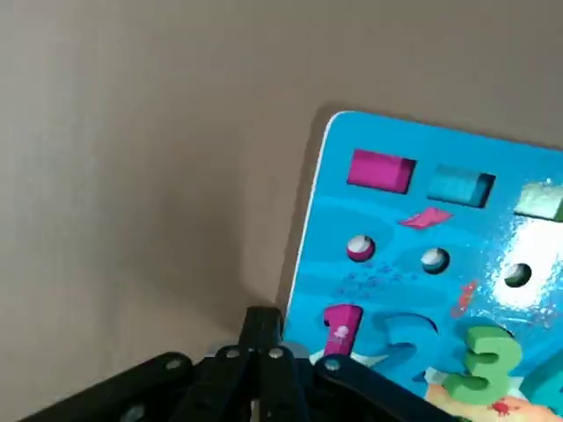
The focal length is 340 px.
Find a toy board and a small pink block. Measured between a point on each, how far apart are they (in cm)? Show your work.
Toy board: at (428, 276), depth ≈ 14.8 cm
Small pink block: at (376, 170), depth ≈ 13.7 cm
Offset in the image plane ≈ 5.1 cm
Depth offset = 14.8 - 13.7 = 1.1 cm
Distance = sqrt(offset in the image plane^2 + depth offset^2) = sqrt(5.1^2 + 1.1^2) = 5.2 cm
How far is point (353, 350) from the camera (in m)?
0.156
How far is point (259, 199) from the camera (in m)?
0.148
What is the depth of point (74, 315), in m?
0.162
